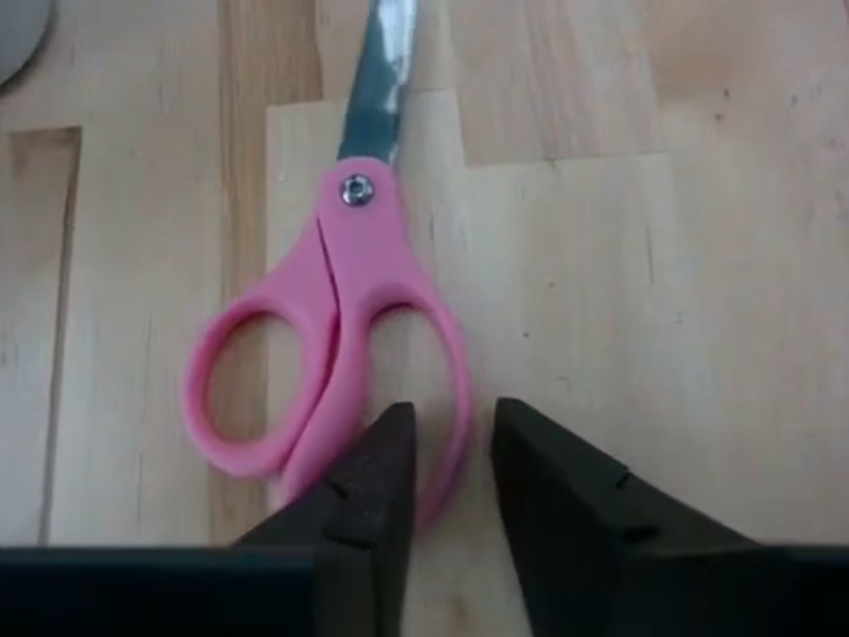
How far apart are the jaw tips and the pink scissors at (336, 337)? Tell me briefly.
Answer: The straight-line distance between the gripper tips and the pink scissors at (336, 337) is 2.9 cm.
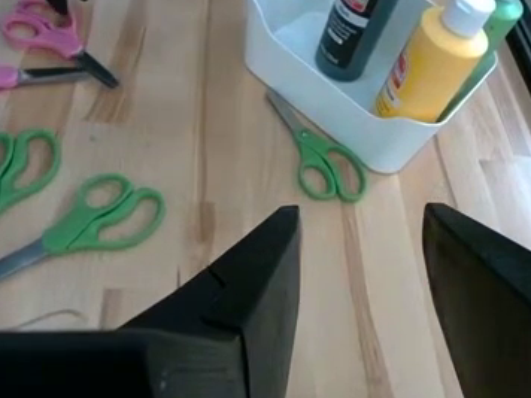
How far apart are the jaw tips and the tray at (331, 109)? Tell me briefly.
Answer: The straight-line distance between the gripper tips and the tray at (331, 109) is 29.1 cm.
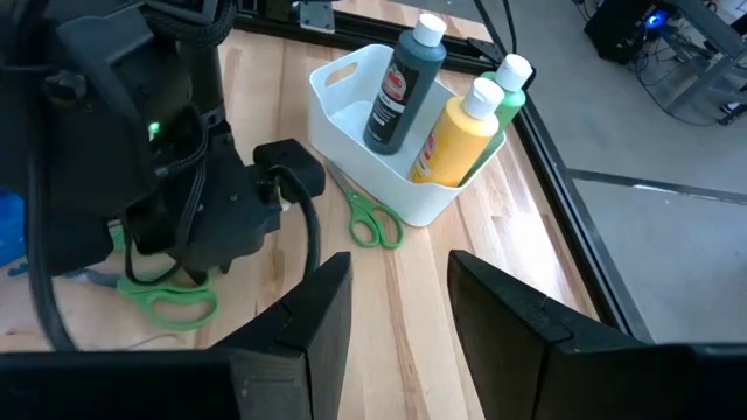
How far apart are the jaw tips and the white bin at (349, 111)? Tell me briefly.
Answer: The straight-line distance between the gripper tips and the white bin at (349, 111) is 40.4 cm.
